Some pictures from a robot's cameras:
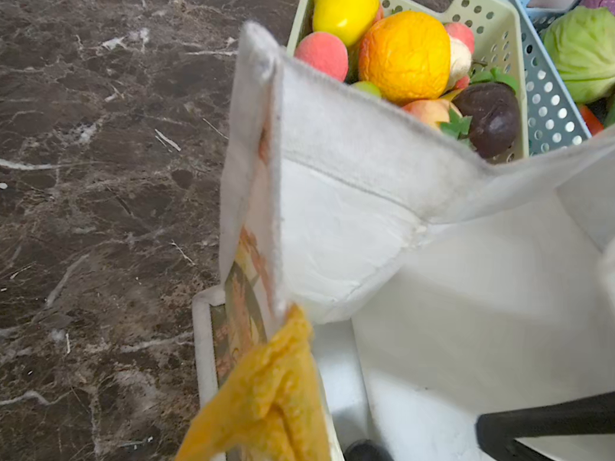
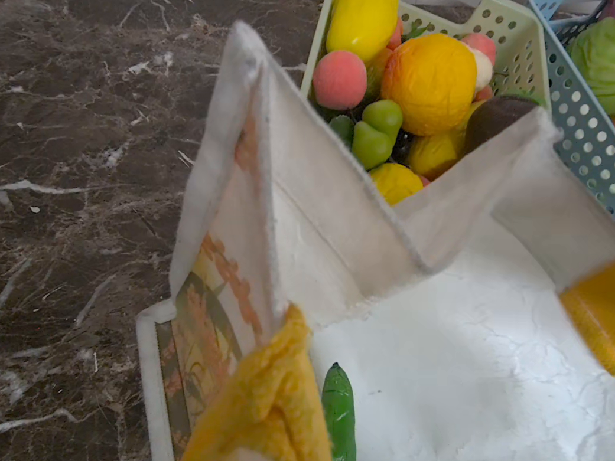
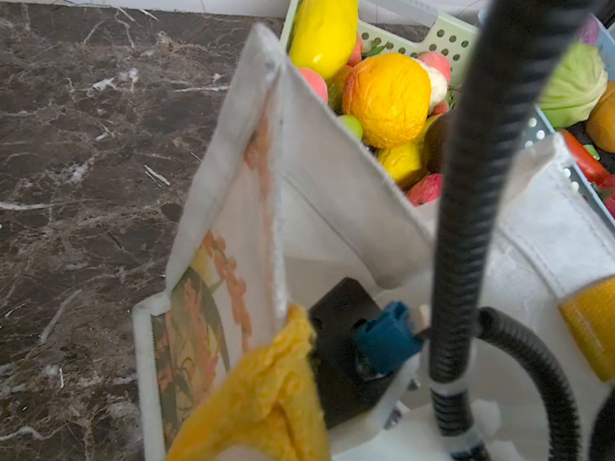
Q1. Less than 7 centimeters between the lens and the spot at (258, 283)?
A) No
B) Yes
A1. A

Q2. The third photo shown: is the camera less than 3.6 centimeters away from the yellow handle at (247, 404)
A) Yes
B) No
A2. B

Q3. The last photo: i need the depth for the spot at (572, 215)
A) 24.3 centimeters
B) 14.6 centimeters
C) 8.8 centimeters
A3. B

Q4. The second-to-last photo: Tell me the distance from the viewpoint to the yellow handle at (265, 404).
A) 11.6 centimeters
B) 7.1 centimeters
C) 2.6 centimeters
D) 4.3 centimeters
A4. B

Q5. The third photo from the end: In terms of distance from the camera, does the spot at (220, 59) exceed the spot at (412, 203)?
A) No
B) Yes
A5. B

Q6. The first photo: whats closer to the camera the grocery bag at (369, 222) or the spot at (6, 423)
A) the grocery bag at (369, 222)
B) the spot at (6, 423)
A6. A

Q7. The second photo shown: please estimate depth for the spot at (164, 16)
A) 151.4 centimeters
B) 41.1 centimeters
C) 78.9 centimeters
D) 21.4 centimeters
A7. B

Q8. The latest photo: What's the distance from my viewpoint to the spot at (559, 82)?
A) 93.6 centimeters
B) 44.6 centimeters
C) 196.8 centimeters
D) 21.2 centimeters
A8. B

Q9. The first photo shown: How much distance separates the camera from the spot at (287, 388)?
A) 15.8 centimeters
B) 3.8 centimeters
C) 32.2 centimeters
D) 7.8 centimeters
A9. D

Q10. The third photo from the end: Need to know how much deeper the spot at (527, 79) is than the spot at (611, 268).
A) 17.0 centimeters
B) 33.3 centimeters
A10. B

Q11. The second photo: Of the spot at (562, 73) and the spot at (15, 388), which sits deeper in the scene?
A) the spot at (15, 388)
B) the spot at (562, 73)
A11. B

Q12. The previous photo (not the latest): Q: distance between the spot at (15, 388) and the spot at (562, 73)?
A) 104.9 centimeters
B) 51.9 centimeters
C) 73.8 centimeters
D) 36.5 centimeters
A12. B

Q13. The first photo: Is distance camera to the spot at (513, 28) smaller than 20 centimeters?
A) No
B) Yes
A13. A

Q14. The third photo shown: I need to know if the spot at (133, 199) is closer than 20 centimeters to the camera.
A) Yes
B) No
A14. B

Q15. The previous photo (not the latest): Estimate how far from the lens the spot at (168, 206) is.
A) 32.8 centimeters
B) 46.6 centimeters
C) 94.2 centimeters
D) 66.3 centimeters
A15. A

